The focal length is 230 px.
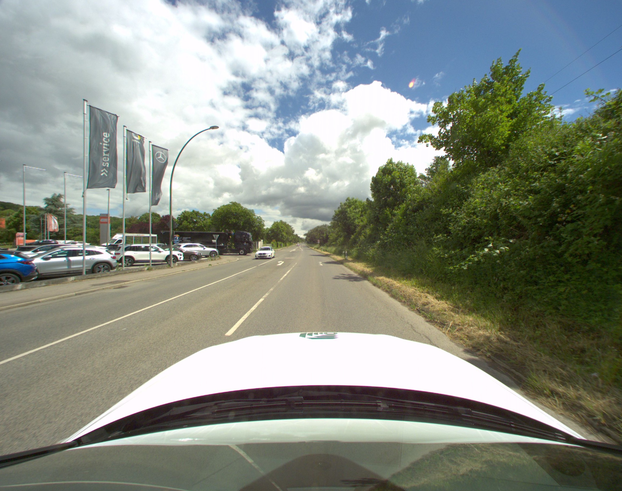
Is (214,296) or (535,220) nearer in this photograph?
(535,220)

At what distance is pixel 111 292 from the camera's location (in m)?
8.31

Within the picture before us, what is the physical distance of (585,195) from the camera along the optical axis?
4.24 m

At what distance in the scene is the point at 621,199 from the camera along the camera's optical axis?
3.30 metres

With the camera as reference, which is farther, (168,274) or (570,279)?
(168,274)

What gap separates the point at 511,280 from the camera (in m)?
5.23

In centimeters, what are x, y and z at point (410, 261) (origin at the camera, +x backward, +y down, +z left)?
(-1044, 79, -427)

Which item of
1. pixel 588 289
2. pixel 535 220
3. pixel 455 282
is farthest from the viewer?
pixel 455 282

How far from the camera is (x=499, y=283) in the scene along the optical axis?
5.48m

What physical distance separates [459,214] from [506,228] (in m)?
2.06

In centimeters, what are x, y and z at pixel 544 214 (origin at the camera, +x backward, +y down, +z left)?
(-476, -60, -469)

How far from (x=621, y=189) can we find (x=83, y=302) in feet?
39.7

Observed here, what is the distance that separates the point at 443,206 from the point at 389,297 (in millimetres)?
5312

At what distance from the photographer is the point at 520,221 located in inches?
205

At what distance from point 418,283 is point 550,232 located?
396 cm

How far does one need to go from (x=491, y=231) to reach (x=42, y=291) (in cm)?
1453

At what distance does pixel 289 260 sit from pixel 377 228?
349 inches

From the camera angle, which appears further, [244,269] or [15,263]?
[244,269]

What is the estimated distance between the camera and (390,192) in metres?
20.1

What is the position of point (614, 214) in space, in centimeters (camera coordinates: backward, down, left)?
(-359, -44, -463)

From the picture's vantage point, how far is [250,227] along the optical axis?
154 ft

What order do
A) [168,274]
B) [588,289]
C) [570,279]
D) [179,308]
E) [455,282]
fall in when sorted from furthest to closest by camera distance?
[168,274] > [455,282] > [179,308] > [570,279] > [588,289]

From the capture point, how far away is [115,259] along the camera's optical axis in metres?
13.7
